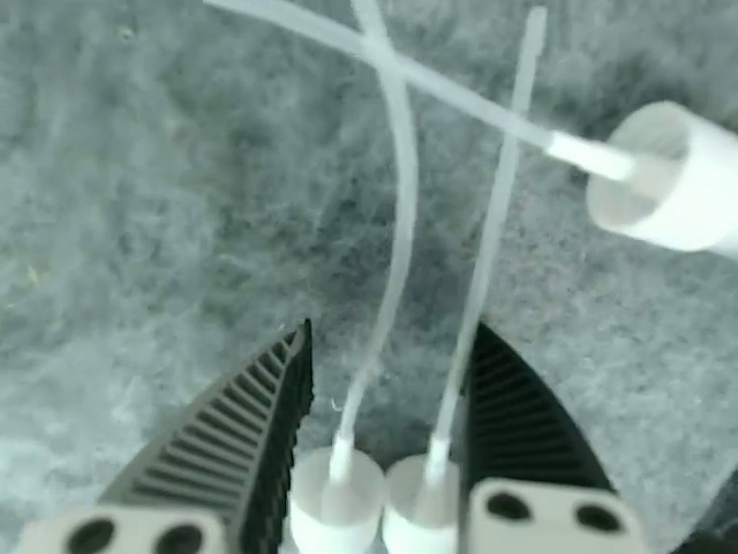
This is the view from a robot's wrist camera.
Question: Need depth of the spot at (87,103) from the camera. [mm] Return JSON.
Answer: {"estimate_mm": 99}

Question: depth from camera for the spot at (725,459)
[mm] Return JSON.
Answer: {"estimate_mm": 139}

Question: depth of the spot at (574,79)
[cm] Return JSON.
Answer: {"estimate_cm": 9.6}

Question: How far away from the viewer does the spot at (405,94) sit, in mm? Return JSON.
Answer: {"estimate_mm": 97}

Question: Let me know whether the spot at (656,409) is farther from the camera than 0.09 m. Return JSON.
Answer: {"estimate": true}

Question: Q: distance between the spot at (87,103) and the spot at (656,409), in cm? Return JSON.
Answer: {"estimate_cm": 14.5}

